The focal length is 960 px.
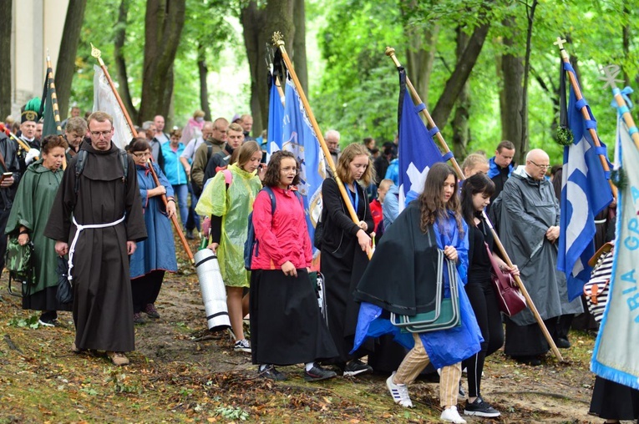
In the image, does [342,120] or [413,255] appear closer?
[413,255]

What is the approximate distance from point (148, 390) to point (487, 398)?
3.13 m

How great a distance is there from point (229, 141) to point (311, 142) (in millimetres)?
1934

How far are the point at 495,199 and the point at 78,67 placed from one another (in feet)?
81.5

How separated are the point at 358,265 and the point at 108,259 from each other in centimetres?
227

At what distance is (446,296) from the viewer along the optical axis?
24.3 ft

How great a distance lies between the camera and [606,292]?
687cm

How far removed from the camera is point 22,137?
1222cm

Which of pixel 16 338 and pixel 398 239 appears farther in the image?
pixel 16 338

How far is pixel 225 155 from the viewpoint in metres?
11.9

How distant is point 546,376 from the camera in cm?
1017

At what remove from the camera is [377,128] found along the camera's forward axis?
3225 centimetres

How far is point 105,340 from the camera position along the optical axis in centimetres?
863

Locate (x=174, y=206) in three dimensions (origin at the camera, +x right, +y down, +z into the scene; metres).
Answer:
(-1.61, -0.06, 10.69)

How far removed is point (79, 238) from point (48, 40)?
20.4m

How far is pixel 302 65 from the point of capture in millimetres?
18391

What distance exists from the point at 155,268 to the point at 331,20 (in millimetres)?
22946

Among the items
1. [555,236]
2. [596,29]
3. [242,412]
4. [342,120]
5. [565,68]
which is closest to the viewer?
[242,412]

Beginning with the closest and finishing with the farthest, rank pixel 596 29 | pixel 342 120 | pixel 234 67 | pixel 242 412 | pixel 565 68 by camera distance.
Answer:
pixel 242 412 < pixel 565 68 < pixel 596 29 < pixel 342 120 < pixel 234 67

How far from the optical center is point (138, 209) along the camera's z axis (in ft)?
29.2

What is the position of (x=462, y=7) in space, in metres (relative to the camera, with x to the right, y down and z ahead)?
(2.56, -3.66, 17.25)

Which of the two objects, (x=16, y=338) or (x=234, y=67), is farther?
(x=234, y=67)

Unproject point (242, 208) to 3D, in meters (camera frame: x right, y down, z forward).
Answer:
(-0.79, -0.04, 9.83)
